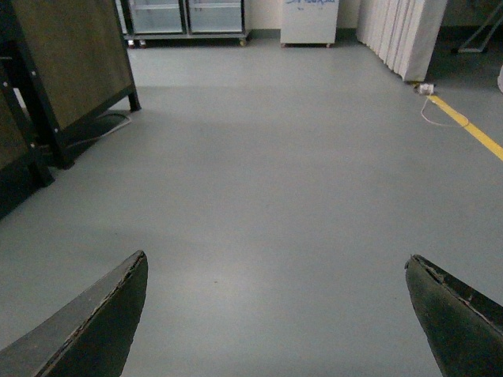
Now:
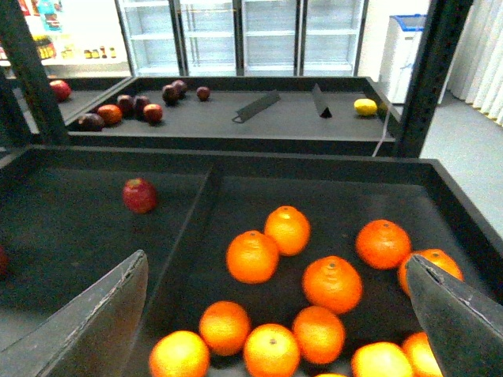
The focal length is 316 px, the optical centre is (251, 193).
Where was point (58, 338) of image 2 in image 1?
on the gripper
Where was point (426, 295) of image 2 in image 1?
on the gripper
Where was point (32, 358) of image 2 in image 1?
on the gripper
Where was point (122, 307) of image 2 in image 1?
on the gripper
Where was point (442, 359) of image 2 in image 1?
on the gripper
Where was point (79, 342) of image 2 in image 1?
on the gripper
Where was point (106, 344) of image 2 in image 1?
on the gripper
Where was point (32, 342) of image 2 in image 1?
on the gripper
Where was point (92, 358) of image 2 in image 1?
on the gripper
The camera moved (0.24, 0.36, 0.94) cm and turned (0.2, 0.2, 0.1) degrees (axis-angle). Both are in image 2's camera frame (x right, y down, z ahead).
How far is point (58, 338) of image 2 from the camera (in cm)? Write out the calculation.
Match in image 1: it moves with the camera, so can't triangulate
Estimated depth ≈ 6.4 cm
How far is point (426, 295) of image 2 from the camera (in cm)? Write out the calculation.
Match in image 1: it moves with the camera, so can't triangulate
Estimated depth ≈ 8.9 cm
